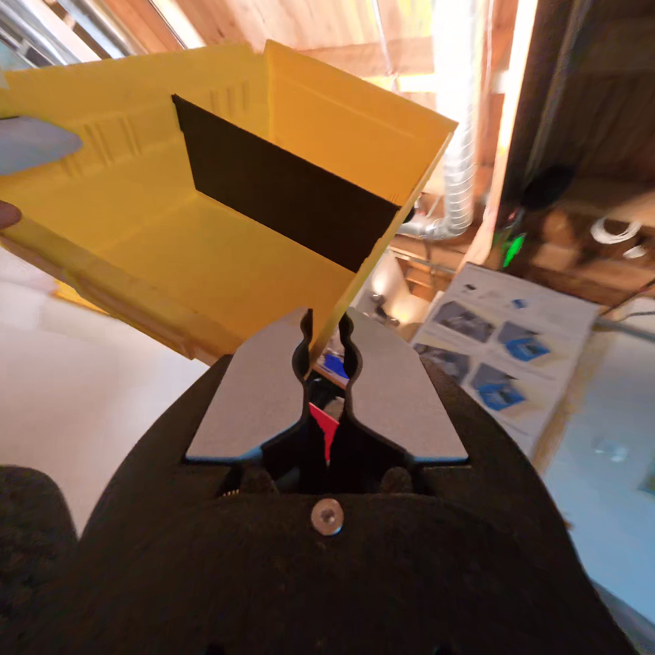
Question: how far between pixel x=192, y=292 and pixel x=206, y=555
Answer in centimeters.
Answer: 19.4 cm

Question: Could you estimate how far pixel x=4, y=624 is from the camera, in centimeters?
Answer: 14.8 cm

Question: What is the distance between pixel x=519, y=95 and pixel x=231, y=21, measured point to point, in centimeters?
Answer: 351.6 cm

Question: At what distance from the camera does pixel x=206, y=555 appear, in centimeters?
Answer: 4.5 cm

Question: what's the gap in depth from pixel x=192, y=292 to pixel x=519, y=95
Answer in centimeters.
Answer: 108.9 cm

Question: Tell me how far it is between pixel x=4, y=624 and pixel x=49, y=520. Answer in centimeters.
Answer: 6.6 cm

